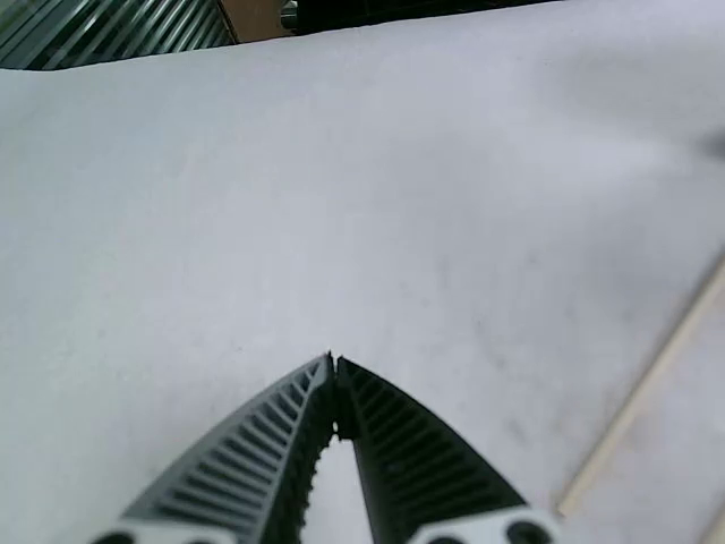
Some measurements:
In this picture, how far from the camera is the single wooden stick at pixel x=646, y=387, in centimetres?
20.8
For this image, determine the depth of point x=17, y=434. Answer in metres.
0.273
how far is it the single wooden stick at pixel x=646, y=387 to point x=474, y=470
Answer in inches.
6.0
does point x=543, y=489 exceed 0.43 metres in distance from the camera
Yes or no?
no
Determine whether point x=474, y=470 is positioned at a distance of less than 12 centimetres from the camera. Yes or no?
yes
